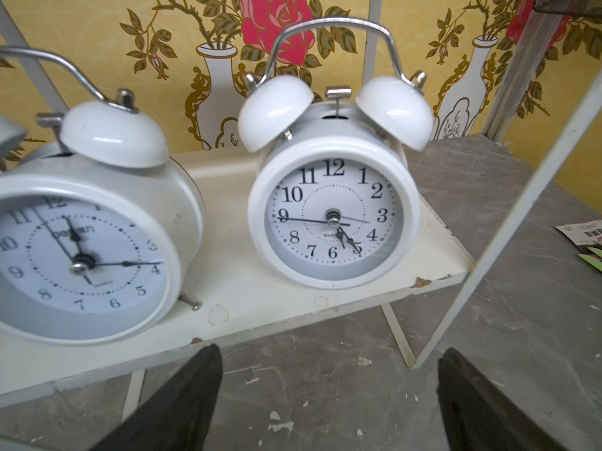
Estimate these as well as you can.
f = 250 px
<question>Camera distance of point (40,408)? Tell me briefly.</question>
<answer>Close to 271 mm.</answer>
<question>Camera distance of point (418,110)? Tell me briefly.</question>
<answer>Looks like 104 mm.</answer>
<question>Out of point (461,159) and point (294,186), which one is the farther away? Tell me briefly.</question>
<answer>Looks like point (461,159).</answer>
